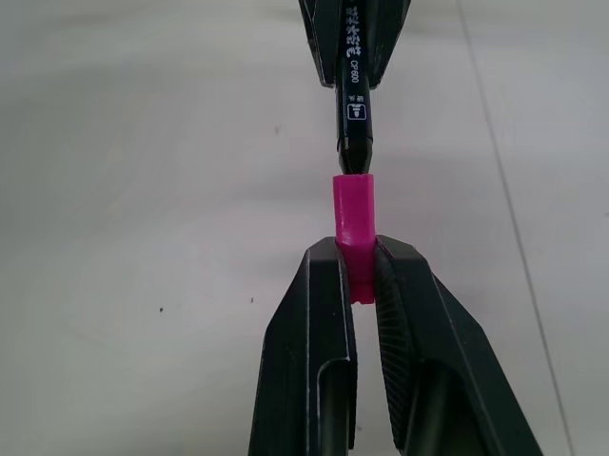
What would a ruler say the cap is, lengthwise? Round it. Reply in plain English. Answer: Probably 3 centimetres.
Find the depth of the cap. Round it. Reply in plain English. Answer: It's 10 centimetres away.
